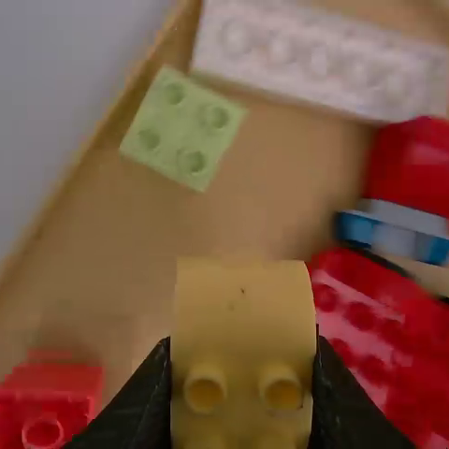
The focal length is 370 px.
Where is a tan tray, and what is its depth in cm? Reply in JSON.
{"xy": [85, 284], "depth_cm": 13.8}
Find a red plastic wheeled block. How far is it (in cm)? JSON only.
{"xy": [46, 401], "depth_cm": 11.7}
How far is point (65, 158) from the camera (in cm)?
13.2
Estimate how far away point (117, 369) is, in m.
0.14
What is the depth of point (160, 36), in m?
0.13
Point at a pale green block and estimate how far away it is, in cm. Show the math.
Location: (181, 133)
Endpoints: (140, 107), (225, 151)
Apparent size = √((225 − 140)² + (151 − 107)²) = 96 px
Actual size ≈ 3.0 cm
Depth = focal length × actual size / apparent size = 370 × 3.0 / 96 = 11.6 cm
